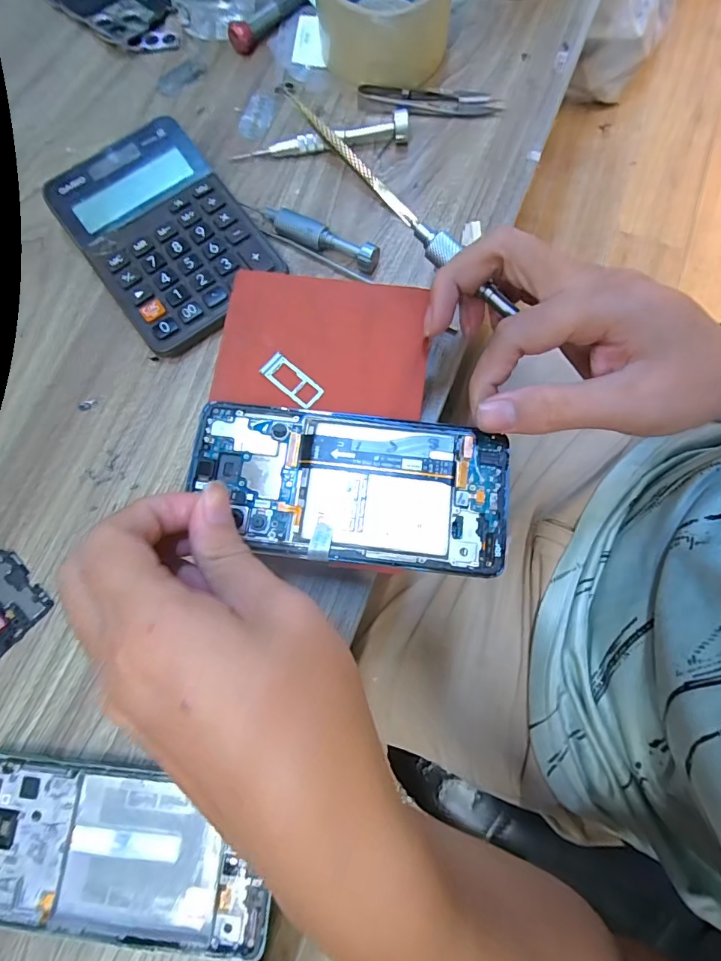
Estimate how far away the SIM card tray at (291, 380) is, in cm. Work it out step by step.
Edges: (267, 361), (317, 402)
Physical span across the view ≈ 3.5 cm
Span in the image = sqrt((317 - 267)^2 + (402 - 361)^2) = 65 px
Focal length ≈ 450 px
Depth = focal length * physical span / span in the image = 450 * 3.5 / 65 = 24.2 cm
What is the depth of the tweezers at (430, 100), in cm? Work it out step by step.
Edges: (360, 96), (504, 106)
Physical span across the view ≈ 10.6 cm
Span in the image = sqrt((504 - 360)^2 + (106 - 96)^2) = 144 px
Depth = focal length * physical span / span in the image = 450 * 10.6 / 144 = 33.1 cm
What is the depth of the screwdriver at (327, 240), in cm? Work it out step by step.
Edges: (264, 215), (378, 264)
Physical span across the view ≈ 8.3 cm
Span in the image = sqrt((378 - 264)^2 + (264 - 215)^2) = 124 px
Depth = focal length * physical span / span in the image = 450 * 8.3 / 124 = 30.1 cm
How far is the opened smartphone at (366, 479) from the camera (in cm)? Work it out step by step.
Edges: (186, 477), (508, 510)
Physical span across the view ≈ 16.2 cm
Span in the image = sqrt((508 - 186)^2 + (510 - 477)^2) = 324 px
Depth = focal length * physical span / span in the image = 450 * 16.2 / 324 = 22.5 cm
